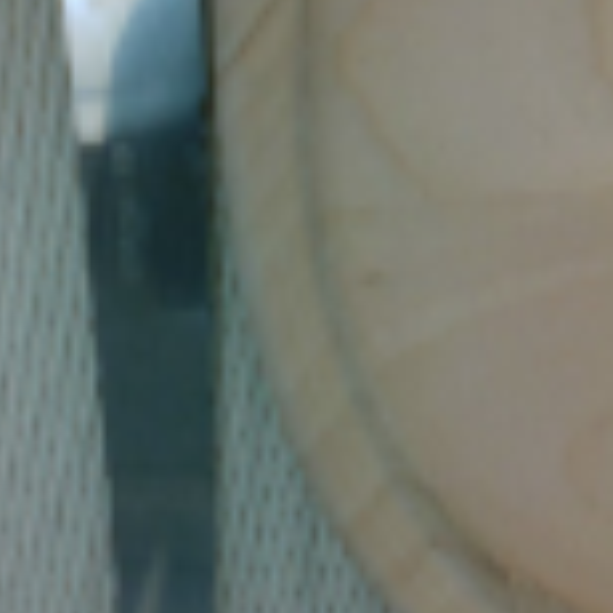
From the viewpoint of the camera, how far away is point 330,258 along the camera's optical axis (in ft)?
0.356

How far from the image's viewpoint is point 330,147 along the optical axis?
0.106 meters

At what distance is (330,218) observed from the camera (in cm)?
10.8

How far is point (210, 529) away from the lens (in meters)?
0.127

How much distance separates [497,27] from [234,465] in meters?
0.054

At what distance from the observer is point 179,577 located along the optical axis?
0.128 m

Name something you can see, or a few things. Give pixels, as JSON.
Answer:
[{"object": "knife", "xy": [155, 370]}]

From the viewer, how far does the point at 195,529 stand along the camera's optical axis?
0.126 meters

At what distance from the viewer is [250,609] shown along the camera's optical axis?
134 millimetres

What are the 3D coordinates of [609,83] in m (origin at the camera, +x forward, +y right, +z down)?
(0.107, 0.032, -0.018)

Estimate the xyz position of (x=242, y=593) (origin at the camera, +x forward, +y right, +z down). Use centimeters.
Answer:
(13.4, -0.9, 3.0)

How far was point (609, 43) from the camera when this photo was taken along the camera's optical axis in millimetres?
106
